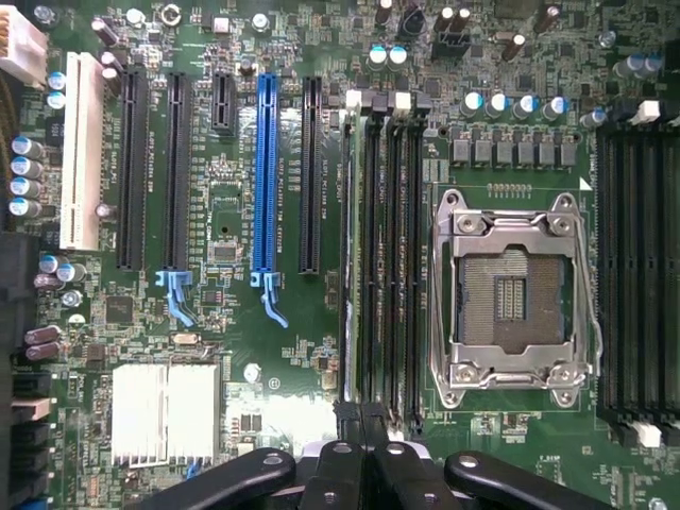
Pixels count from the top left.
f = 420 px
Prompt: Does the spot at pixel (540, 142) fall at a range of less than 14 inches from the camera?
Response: yes

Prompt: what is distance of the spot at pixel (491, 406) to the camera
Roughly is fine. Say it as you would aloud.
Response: eight inches

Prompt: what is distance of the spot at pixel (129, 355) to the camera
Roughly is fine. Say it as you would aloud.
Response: eight inches

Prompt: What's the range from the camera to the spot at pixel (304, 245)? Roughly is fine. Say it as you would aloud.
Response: eight inches

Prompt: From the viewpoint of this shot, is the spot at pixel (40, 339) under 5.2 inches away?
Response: no

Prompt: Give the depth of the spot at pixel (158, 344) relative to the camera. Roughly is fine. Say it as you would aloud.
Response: eight inches

